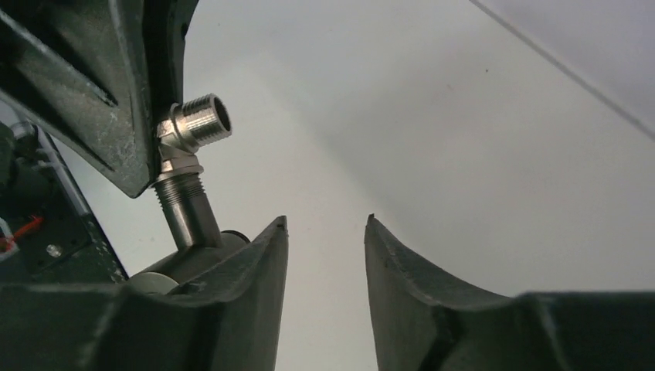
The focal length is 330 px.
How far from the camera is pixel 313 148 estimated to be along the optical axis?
0.474 meters

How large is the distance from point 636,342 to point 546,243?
476 millimetres

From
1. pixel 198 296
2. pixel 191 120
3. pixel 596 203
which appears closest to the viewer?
pixel 198 296

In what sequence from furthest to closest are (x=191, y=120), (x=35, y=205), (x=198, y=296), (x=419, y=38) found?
(x=419, y=38) → (x=35, y=205) → (x=191, y=120) → (x=198, y=296)

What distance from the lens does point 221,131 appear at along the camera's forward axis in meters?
0.138

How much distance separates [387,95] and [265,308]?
0.469 meters

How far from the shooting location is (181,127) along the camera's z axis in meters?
0.134

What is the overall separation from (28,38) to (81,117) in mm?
30

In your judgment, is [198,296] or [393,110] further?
[393,110]

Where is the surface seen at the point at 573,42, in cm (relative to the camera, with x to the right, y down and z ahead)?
(38.7, -22.7, 52.4)

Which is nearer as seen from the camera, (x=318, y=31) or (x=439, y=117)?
(x=439, y=117)

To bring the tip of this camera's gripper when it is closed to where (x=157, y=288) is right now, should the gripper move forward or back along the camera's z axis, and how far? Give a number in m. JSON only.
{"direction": "back", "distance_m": 0.036}

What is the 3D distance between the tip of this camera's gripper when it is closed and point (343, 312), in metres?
0.276

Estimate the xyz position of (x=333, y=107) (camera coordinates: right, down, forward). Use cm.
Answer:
(0.4, -11.7, 50.2)

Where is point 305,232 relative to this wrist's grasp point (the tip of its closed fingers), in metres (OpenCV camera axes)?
(-0.030, 0.043, 0.278)

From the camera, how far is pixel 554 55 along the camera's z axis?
1.815ft

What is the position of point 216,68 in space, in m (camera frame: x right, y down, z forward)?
(-0.180, -0.185, 0.524)

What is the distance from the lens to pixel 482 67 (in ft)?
1.775

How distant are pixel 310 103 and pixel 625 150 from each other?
47.4 centimetres

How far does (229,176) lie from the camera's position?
17.85 inches

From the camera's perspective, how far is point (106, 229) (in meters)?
0.420

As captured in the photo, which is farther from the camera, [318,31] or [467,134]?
[318,31]

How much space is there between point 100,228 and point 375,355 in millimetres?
375

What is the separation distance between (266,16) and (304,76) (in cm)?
14.5

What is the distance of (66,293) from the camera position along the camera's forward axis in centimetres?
3.5

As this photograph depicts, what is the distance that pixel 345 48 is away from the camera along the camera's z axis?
1.800ft

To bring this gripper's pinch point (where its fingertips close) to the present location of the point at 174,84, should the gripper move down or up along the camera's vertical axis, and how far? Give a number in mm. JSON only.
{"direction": "up", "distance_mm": 64}
